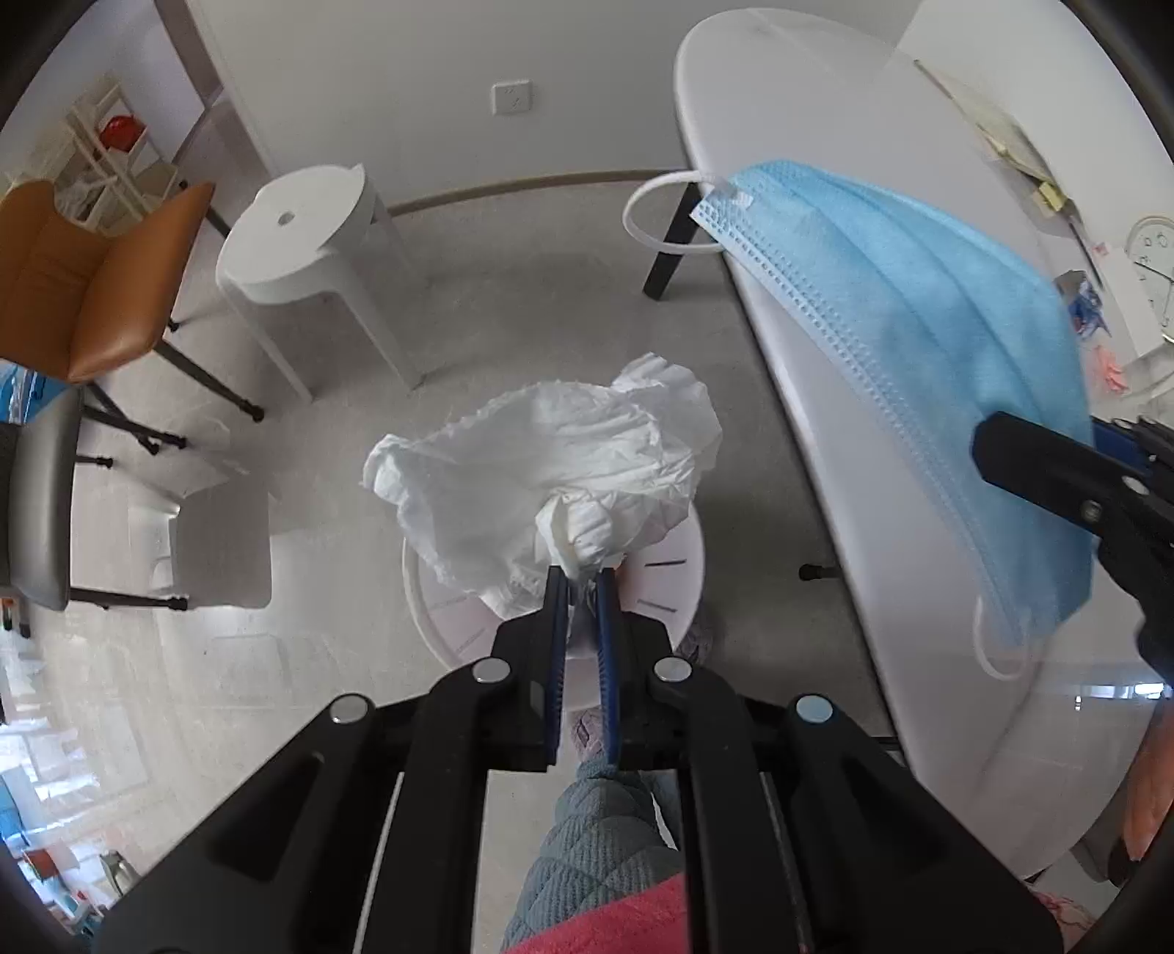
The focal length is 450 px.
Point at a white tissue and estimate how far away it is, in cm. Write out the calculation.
Position in the image: (572, 475)
Edges: (519, 391), (583, 576)
Apparent span = √((583 - 519)² + (576 - 391)²) = 196 px
Physical span ≈ 4.9 cm
Distance from the camera = focal length · physical span / apparent span = 450 · 4.9 / 196 = 11.2 cm
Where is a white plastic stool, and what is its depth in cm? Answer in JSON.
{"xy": [291, 246], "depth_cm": 52.2}
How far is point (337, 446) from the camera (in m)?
0.899
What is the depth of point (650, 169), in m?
1.087
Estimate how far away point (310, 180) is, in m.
0.557
